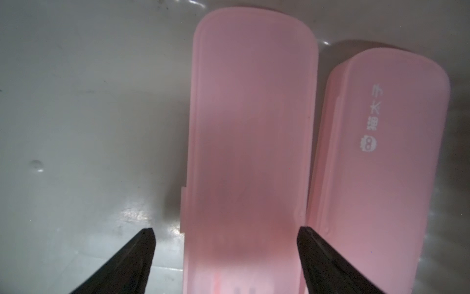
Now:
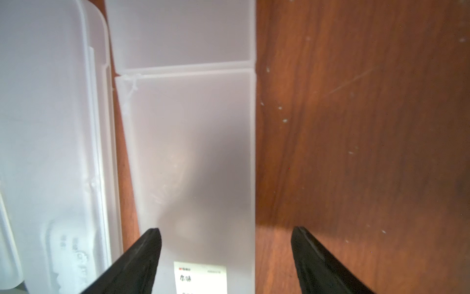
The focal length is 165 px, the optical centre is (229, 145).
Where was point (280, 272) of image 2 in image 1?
out of view
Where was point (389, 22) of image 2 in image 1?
out of view
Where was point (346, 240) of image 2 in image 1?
out of view
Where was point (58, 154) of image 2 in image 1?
out of view
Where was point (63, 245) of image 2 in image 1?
out of view
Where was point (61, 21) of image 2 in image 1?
out of view
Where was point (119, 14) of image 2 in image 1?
out of view
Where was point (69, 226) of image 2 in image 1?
out of view
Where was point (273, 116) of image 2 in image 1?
out of view
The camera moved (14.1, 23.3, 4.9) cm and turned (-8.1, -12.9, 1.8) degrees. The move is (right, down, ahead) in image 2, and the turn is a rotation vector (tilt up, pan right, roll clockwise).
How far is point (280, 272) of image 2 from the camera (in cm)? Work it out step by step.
In image 1: out of view, so can't triangulate
Depth ≈ 12.4 cm
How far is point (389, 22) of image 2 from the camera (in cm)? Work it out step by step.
In image 1: out of view, so can't triangulate
Depth ≈ 8.9 cm
